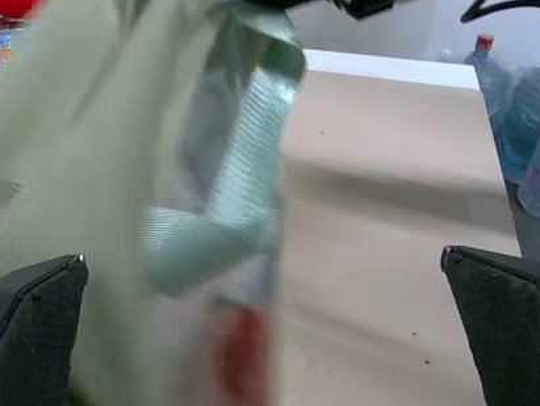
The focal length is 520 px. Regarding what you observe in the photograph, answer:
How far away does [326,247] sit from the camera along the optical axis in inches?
14.18

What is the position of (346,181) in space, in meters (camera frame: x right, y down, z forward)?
(0.062, -0.017, 0.440)

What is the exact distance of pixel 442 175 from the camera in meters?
0.46

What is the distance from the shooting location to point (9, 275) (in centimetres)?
9.0

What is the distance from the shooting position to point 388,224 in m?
0.39

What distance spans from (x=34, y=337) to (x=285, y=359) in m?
0.22

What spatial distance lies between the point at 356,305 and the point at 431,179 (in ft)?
0.61

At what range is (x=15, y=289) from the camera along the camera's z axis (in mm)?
76

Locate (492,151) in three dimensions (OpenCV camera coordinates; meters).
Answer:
(0.208, -0.047, 0.511)

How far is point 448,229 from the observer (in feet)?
1.29

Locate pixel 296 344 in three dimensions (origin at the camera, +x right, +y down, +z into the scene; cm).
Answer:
(1.4, 7.9, 28.4)

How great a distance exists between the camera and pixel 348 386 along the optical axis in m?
0.26

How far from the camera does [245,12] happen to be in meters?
0.24

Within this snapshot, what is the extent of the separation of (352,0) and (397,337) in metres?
0.18

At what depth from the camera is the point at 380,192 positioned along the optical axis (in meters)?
0.43
